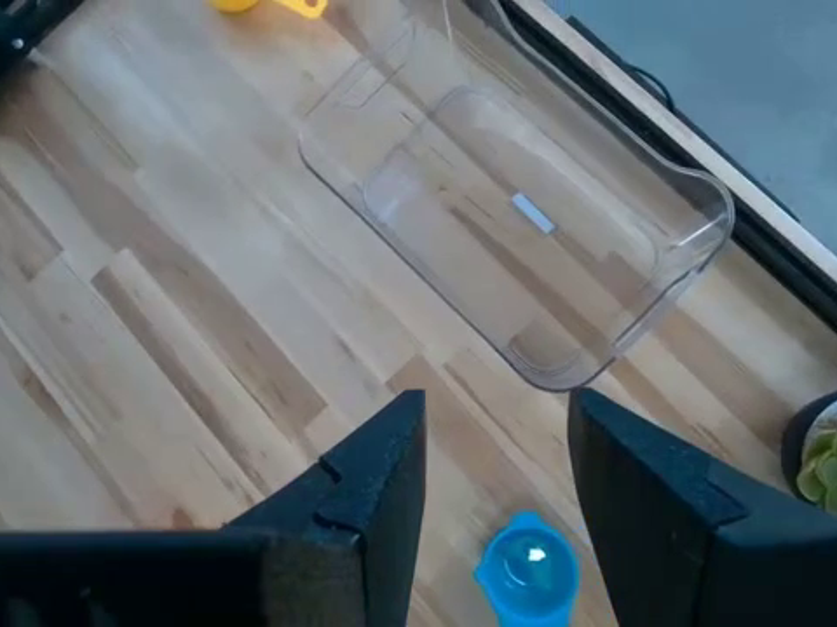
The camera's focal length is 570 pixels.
**by how far is the blue cup seen at (527, 573) above or below the gripper axis in the wrist cam image**
down by 10.2 inches

**need to line the fingers up with the blue cup seen at (527, 573), which way, left or right?**
right

**how far forward along the gripper's pointing direction is the blue cup seen at (527, 573) relative to the finger tips**
8.5 inches

